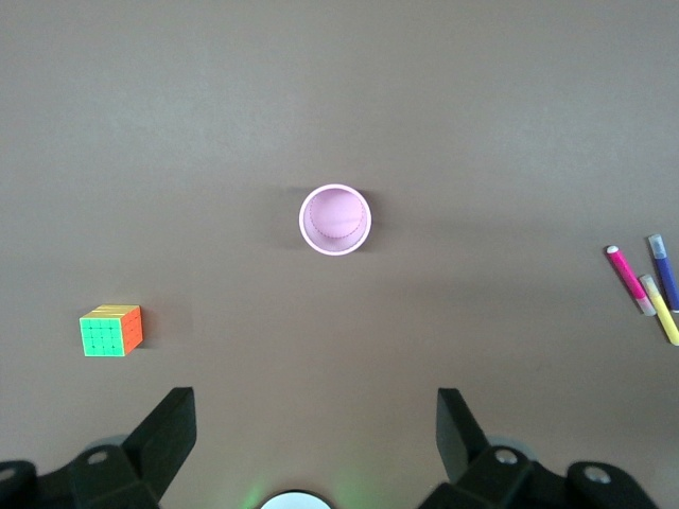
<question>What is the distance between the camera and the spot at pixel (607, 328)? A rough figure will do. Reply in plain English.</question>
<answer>The distance from the camera to the spot at pixel (607, 328) is 65 centimeters.</answer>
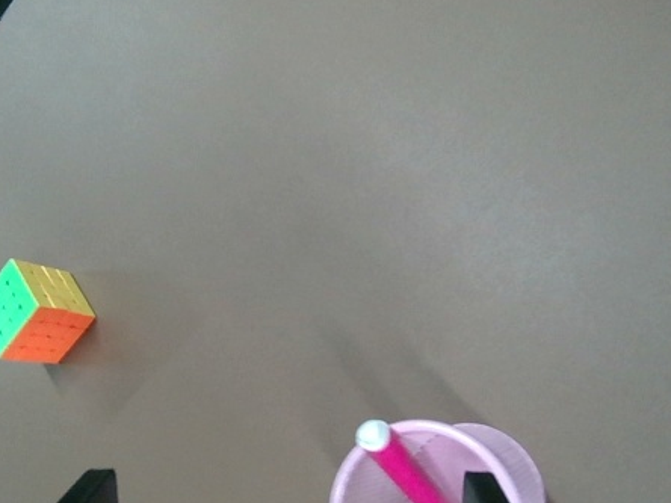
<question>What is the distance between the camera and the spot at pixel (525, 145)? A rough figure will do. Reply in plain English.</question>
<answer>The distance from the camera to the spot at pixel (525, 145) is 37 centimeters.</answer>
